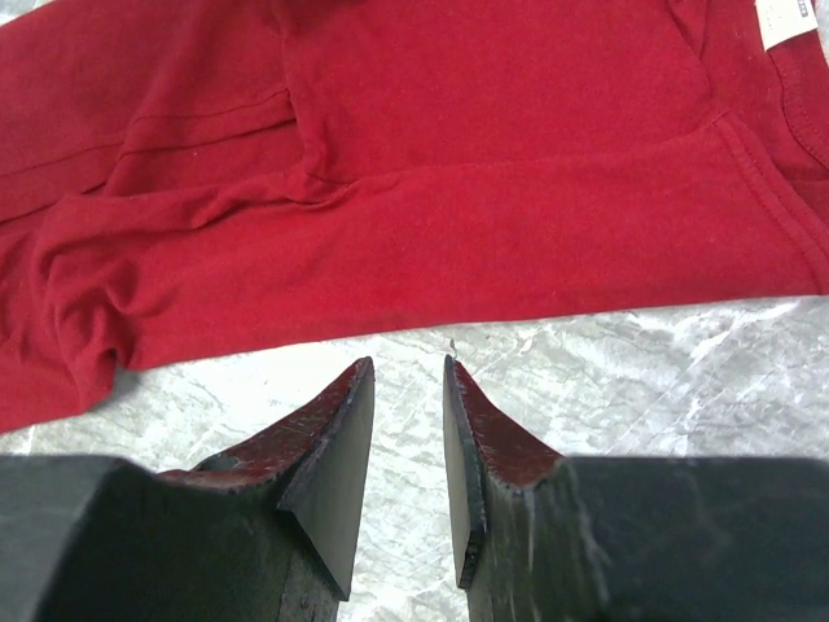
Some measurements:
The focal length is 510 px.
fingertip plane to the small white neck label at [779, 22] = 7.2 inches
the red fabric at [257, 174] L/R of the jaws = Left
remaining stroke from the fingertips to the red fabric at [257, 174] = 6.5 inches
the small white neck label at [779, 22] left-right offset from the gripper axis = Right: 6.9 inches
